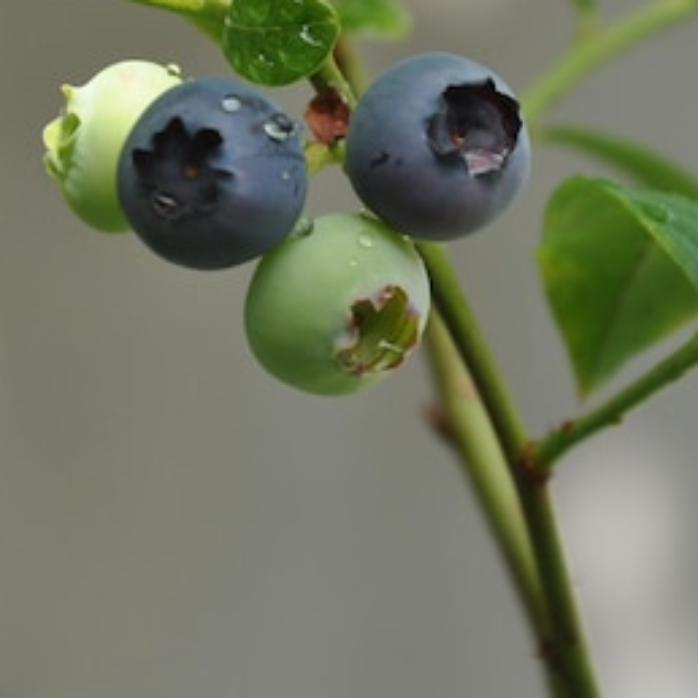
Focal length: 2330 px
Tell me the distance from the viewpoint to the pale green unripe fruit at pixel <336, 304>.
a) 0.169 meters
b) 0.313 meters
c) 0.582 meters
a)
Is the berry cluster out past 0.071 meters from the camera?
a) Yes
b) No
a)
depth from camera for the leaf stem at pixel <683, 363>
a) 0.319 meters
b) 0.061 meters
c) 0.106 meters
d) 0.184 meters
d)
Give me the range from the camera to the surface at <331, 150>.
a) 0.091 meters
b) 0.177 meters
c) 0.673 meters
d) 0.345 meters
b)
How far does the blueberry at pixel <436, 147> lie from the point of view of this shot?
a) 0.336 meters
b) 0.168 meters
b)
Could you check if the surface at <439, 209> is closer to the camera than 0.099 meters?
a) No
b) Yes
a)
